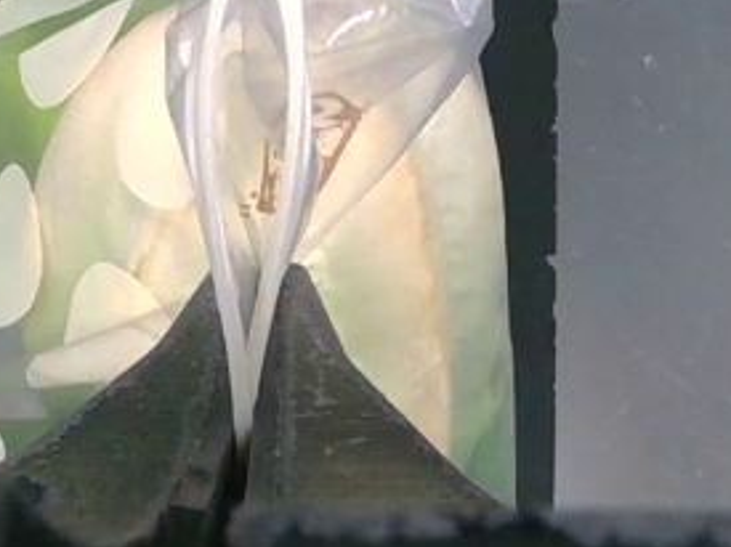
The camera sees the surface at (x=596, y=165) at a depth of 47.9 cm.
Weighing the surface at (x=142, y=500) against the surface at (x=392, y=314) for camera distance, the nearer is the surface at (x=142, y=500).
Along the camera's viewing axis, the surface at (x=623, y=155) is 48.3 cm out.
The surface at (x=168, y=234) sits 16.9 cm from the camera.
